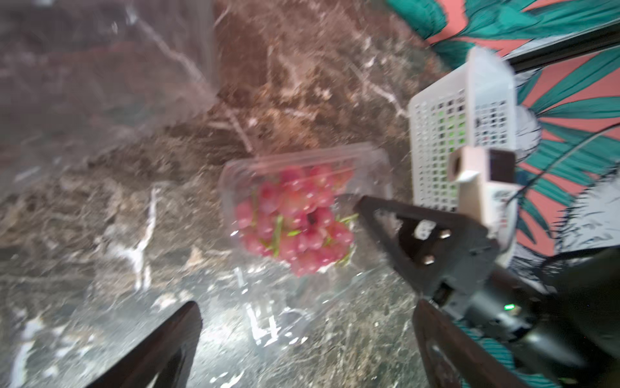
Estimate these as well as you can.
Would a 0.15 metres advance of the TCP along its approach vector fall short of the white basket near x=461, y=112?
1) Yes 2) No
1
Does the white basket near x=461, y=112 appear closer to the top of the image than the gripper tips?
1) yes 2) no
1
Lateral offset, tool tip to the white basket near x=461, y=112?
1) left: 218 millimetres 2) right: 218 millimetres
2
